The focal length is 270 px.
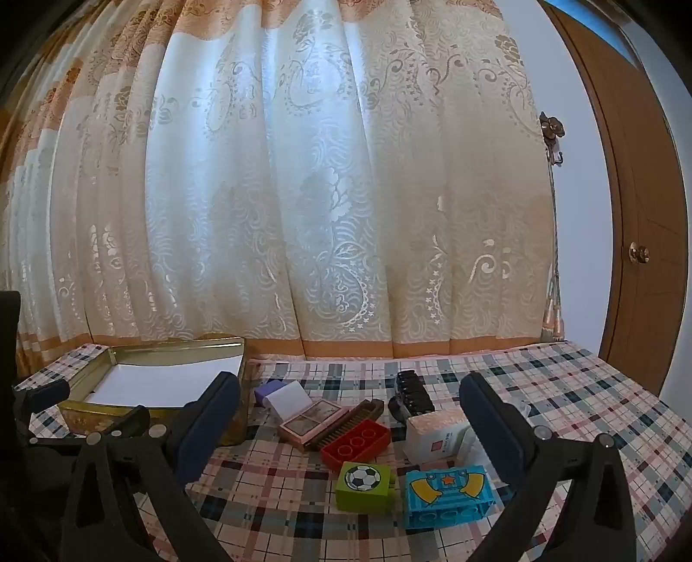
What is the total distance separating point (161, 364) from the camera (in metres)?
0.37

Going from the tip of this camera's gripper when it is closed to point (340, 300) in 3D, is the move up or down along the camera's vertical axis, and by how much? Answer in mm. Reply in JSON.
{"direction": "up", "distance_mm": 32}

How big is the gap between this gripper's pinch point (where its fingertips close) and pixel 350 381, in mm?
255

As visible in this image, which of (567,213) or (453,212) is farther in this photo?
(567,213)

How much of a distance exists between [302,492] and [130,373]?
14.65 inches

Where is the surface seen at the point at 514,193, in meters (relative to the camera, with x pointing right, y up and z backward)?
(0.268, 0.169, -0.345)

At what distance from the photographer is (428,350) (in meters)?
0.44

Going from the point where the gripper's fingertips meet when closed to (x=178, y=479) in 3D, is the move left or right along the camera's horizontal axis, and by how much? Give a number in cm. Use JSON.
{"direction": "left", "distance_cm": 4.9}

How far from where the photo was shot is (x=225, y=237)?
0.40 m

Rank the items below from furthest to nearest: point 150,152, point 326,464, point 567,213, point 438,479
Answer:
point 567,213
point 150,152
point 326,464
point 438,479

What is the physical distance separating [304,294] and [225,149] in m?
0.28

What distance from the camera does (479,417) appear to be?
8.1cm

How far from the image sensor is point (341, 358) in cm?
44.1

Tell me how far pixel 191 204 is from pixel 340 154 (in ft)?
0.94

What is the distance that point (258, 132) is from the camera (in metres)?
0.34

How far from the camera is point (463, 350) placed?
0.43 meters

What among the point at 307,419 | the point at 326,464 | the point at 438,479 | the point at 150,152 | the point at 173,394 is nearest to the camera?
the point at 438,479

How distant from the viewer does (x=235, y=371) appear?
37.2cm

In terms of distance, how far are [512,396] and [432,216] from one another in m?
0.28

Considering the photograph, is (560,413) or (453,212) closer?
(560,413)

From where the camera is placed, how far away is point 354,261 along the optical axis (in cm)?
38.9

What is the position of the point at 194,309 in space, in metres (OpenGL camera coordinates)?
(-0.289, -0.023, -0.438)

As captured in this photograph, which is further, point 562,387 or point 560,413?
point 562,387

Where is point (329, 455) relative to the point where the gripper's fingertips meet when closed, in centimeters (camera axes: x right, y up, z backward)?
(-1.8, -10.1, -7.4)

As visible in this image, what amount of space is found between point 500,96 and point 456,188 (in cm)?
20.7

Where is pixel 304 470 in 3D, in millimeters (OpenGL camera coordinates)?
(-42, -161, -207)

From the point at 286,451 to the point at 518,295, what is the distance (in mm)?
427
